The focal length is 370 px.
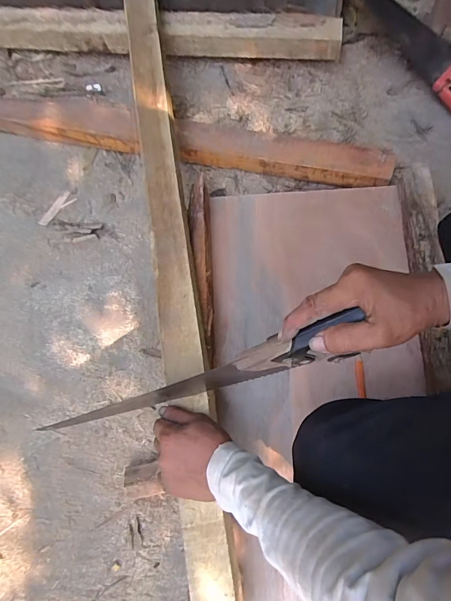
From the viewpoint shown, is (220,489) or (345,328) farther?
(220,489)

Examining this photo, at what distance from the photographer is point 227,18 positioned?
0.837m

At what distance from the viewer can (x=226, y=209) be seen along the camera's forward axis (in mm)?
697

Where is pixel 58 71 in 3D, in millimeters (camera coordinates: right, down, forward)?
(-323, -439, 920)

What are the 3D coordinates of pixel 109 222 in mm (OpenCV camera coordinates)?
(-210, -129, 785)

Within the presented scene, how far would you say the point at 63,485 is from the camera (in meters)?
0.601

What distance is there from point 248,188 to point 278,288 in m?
0.236

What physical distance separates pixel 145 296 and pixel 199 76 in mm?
485

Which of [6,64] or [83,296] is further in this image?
[6,64]

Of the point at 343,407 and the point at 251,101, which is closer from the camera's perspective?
the point at 343,407

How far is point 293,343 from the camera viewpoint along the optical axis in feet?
1.141

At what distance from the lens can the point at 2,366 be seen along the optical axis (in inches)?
27.36

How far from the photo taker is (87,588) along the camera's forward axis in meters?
0.530

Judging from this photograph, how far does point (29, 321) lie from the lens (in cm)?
72.2

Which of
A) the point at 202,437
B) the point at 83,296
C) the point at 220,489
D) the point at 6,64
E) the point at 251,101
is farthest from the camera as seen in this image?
the point at 6,64

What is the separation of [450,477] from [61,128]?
2.863ft

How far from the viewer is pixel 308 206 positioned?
2.211 feet

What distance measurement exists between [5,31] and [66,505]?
0.908 metres

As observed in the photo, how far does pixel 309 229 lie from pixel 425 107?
401 mm

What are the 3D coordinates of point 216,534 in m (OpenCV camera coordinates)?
(-0.011, 0.291, 0.407)

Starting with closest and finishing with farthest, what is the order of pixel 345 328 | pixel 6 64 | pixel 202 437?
pixel 345 328, pixel 202 437, pixel 6 64

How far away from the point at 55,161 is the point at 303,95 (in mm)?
510

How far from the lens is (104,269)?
0.743 m
